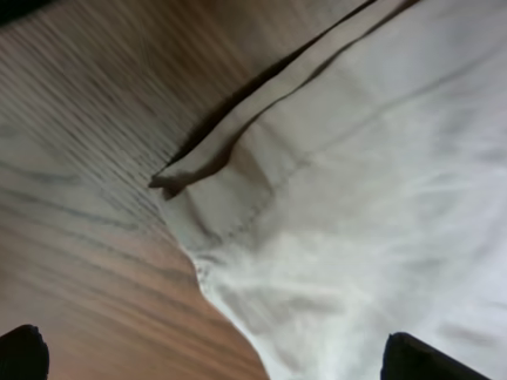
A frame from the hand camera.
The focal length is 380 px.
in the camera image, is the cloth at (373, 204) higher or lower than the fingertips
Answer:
higher
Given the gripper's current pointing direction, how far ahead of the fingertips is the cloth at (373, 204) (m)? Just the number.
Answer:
0.076
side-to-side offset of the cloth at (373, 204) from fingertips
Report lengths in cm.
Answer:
6.8 right
